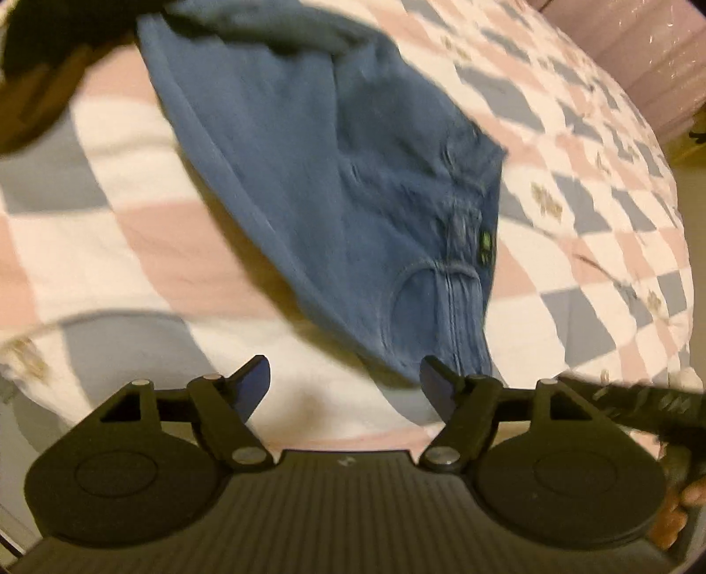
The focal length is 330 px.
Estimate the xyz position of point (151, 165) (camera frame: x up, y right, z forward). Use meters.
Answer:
(0.105, -0.178, 0.248)

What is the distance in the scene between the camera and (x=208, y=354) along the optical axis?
24.1 cm

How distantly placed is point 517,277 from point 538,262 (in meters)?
0.06

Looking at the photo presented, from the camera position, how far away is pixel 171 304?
24.1 cm

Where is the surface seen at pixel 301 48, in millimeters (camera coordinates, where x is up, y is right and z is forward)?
(273, -53, 313)

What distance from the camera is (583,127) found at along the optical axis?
21.18 inches

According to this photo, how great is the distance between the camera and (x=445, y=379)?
111mm

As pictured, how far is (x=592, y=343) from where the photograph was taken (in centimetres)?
38.5

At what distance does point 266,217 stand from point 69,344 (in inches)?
8.41

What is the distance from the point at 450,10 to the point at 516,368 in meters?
0.71

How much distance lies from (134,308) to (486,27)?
0.84 m

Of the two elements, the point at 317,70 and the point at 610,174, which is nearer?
the point at 317,70

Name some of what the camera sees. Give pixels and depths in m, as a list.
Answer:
- checked bedspread [110,212]: 0.236 m

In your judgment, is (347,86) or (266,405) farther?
(347,86)

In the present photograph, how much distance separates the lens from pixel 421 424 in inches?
10.88

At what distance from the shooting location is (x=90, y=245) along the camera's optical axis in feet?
0.74

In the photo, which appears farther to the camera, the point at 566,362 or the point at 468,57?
the point at 468,57

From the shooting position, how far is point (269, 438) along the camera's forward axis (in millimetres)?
238
